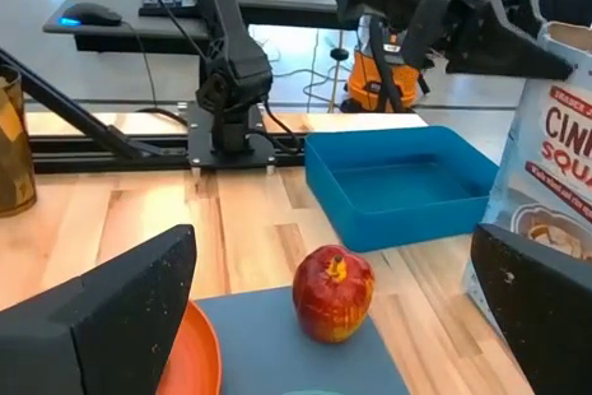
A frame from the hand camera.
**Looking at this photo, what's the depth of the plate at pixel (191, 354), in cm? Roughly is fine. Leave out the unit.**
34

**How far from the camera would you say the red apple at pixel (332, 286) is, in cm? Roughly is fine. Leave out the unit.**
34

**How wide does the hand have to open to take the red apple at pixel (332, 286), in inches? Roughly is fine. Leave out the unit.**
3

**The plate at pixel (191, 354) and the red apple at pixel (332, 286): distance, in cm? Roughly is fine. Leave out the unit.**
13

